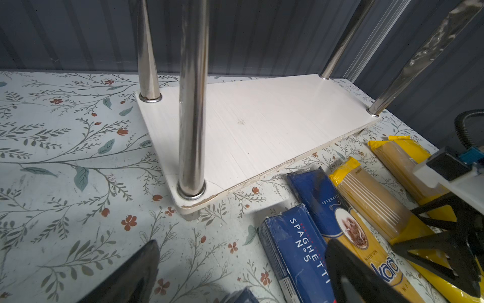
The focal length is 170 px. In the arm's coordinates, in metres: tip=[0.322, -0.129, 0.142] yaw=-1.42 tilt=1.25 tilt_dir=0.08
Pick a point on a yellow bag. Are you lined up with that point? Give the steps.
Yellow bag: at (399, 225)
Going straight down, the gripper lands at: (216, 289)
Error right in the picture: about 0.278 m
Error up in the picture: about 0.077 m
Picture right, in the arm's axes = (cos(yaw), sin(yaw)) = (cos(-1.42), sin(-1.42)) = (0.150, -0.989)
Picture up, in the arm's axes = (-sin(yaw), cos(yaw)) = (0.989, 0.150)
Move = error right * picture right + error up * picture up = 0.278 * (0.150, -0.989) + 0.077 * (0.989, 0.150) = (0.118, -0.263) m
Target = tip + move = (0.322, -0.129) + (0.118, -0.263) = (0.440, -0.392) m
Distance to move = sqrt(0.118^2 + (-0.263)^2) = 0.288 m
Lined up (within 0.02 m)? 0.288 >= 0.02, so no
